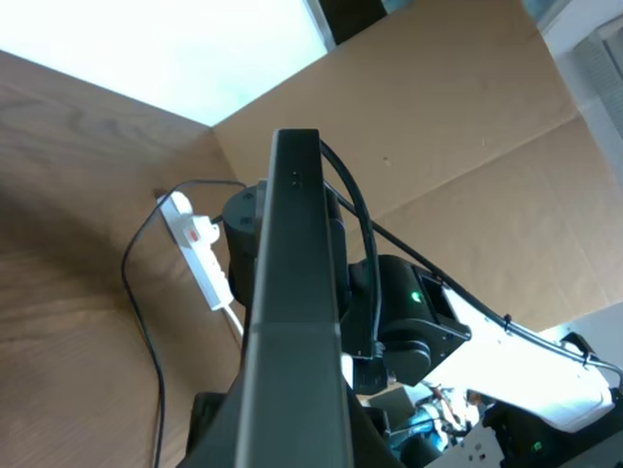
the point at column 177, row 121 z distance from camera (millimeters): 935
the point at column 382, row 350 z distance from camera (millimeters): 267
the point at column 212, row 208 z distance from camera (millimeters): 890
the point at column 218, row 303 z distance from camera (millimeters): 687
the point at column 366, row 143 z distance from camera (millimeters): 1029
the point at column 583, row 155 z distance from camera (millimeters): 942
